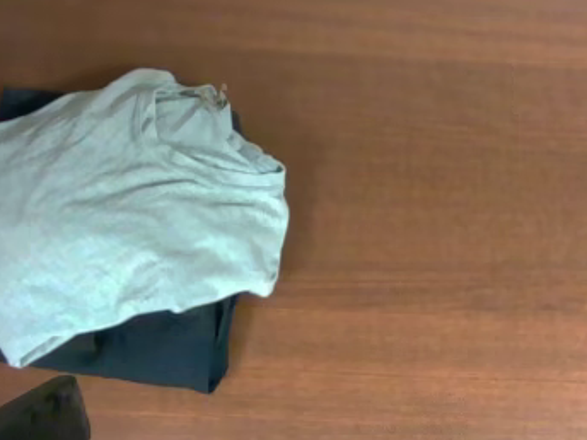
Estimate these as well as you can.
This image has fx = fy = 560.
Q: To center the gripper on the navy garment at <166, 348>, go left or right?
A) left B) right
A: A)
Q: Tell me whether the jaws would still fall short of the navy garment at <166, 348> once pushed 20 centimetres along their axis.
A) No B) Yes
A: B)
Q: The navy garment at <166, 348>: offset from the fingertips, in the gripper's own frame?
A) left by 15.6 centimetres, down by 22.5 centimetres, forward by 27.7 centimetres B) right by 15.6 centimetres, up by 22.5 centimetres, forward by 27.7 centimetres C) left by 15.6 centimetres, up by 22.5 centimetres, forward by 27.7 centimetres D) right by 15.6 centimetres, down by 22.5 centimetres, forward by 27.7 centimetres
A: A)
